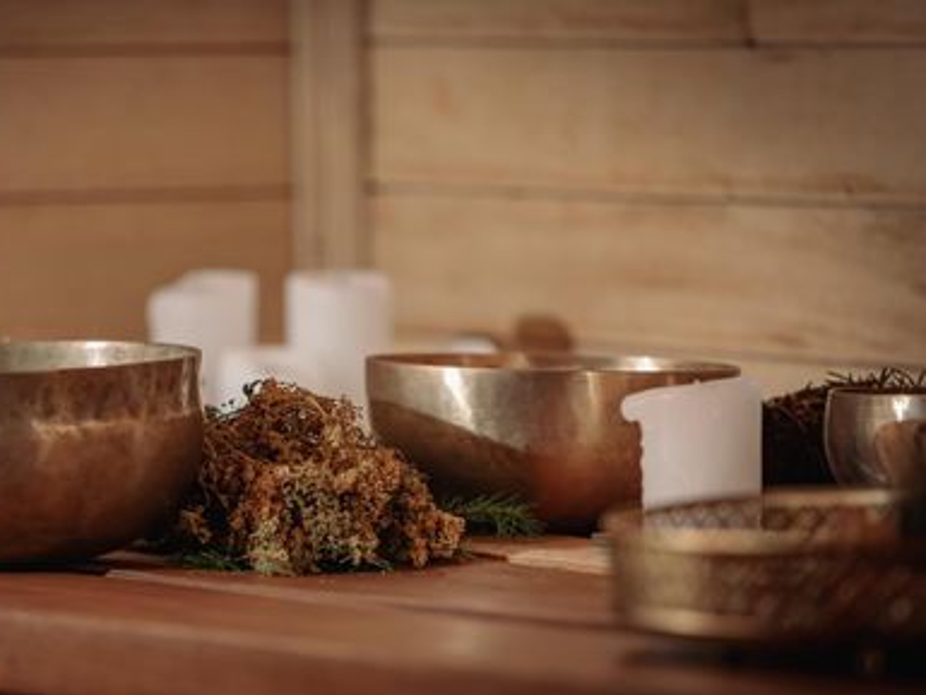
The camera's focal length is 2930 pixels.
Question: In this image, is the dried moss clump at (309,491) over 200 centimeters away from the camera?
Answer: no

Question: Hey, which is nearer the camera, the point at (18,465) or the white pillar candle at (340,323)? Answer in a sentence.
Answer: Of the two, the point at (18,465) and the white pillar candle at (340,323), the one nearest the camera is the point at (18,465).

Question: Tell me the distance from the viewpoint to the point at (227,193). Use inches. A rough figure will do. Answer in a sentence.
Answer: The z-distance from the camera to the point at (227,193) is 104 inches.

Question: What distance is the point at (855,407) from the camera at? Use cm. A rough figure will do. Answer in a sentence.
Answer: The distance between the lens and the point at (855,407) is 133 centimeters.

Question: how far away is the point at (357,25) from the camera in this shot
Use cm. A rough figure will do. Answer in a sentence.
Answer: The camera sees the point at (357,25) at a depth of 256 centimeters.

